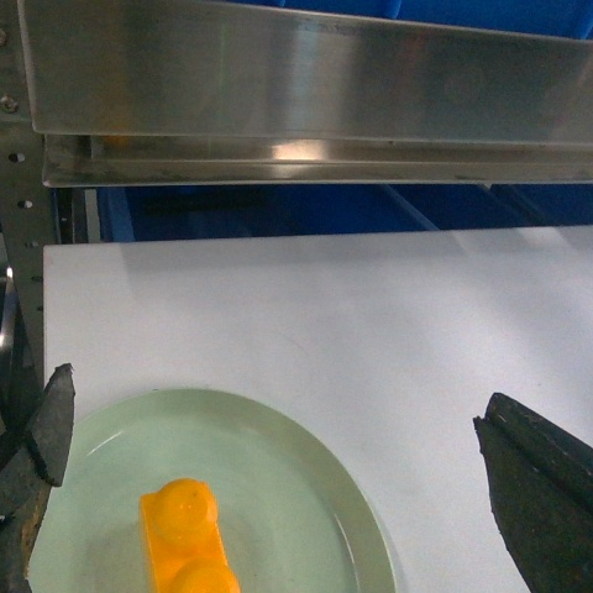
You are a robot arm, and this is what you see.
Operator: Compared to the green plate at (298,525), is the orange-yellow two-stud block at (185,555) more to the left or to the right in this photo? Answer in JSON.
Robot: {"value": "left"}
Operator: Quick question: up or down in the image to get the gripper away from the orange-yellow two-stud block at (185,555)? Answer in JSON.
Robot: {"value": "up"}
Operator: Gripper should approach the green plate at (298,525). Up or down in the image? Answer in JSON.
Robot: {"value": "down"}
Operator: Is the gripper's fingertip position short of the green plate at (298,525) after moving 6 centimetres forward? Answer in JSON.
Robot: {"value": true}
